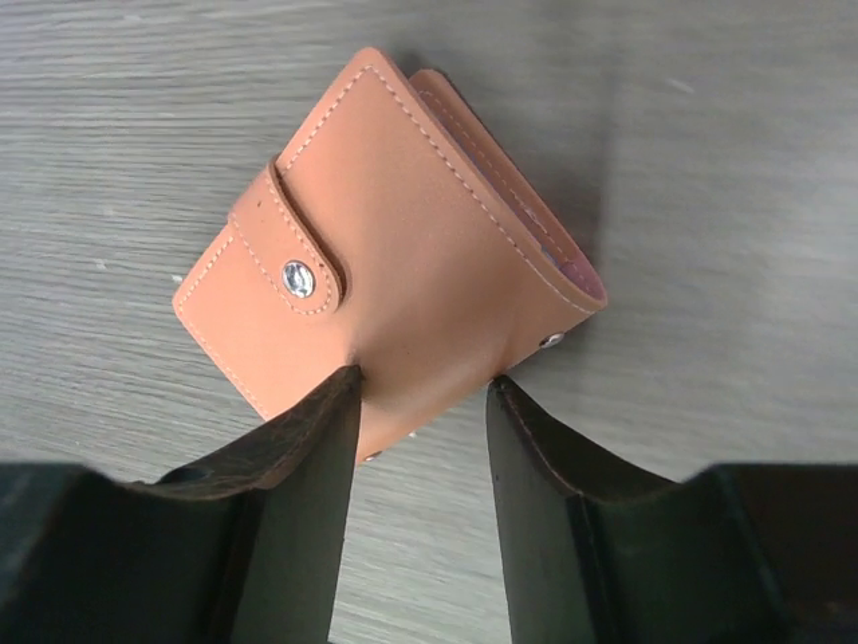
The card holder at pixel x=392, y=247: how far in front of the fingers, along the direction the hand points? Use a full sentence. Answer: Looking down the gripper's axis, the fingertips are behind the card holder at pixel x=392, y=247 by 0.4 inches.
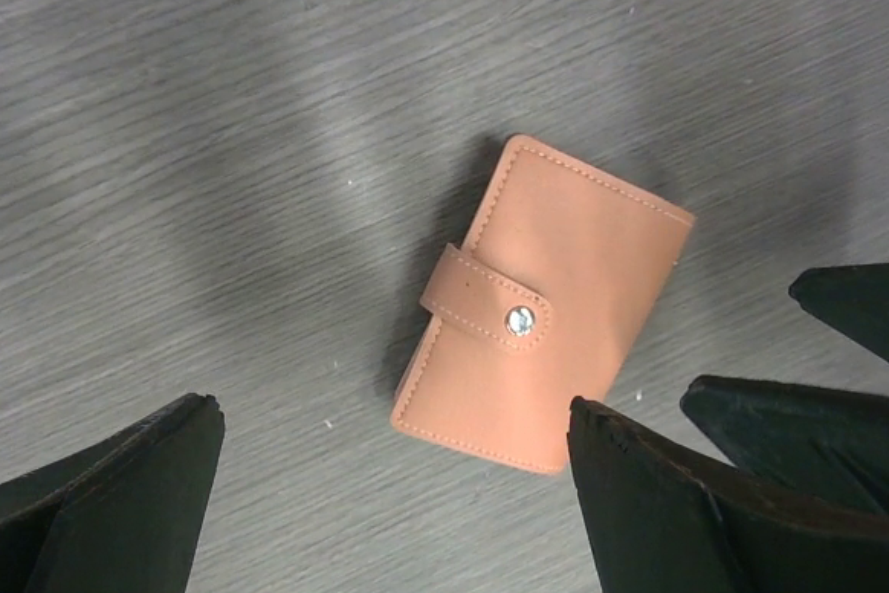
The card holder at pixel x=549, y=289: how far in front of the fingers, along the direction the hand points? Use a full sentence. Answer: Looking down the gripper's axis, the fingertips are behind the card holder at pixel x=549, y=289 by 2.2 inches.
